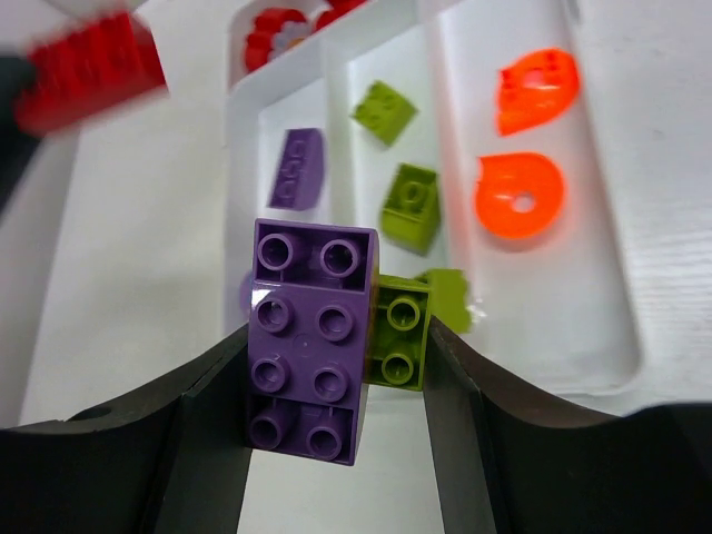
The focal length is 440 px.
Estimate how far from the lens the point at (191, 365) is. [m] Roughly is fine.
0.10 m.

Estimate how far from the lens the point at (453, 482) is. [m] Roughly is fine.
0.10 m.

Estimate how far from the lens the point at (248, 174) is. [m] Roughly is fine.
0.38 m.

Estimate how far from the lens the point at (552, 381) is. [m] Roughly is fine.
0.22 m.

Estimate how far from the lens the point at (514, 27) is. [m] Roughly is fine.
0.27 m.

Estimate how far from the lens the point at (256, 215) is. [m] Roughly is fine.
0.37 m.

